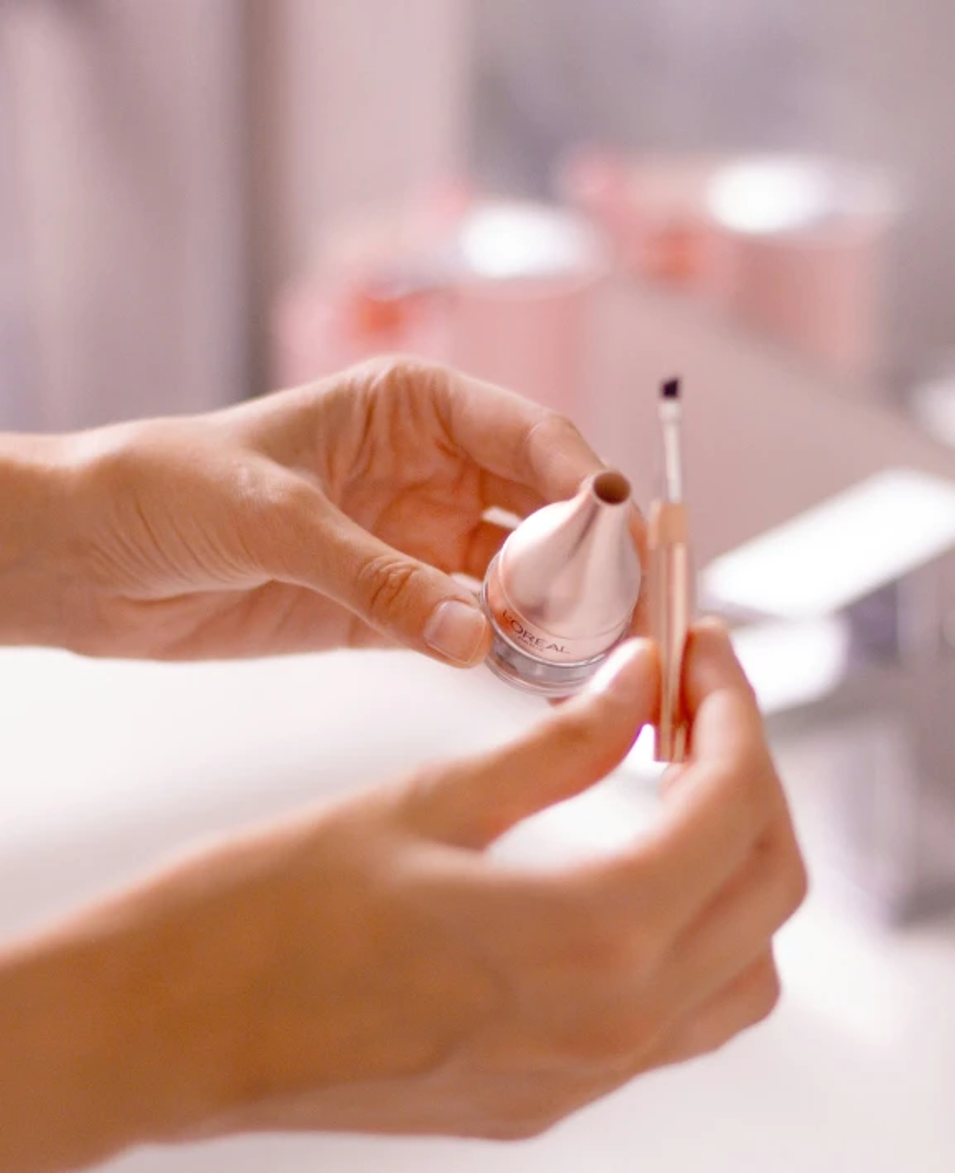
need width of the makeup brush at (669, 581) Approx. 0.9 centimetres.
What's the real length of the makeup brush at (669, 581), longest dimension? Approx. 9.0 centimetres.
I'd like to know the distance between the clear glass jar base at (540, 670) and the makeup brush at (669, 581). Approx. 4.3 centimetres.
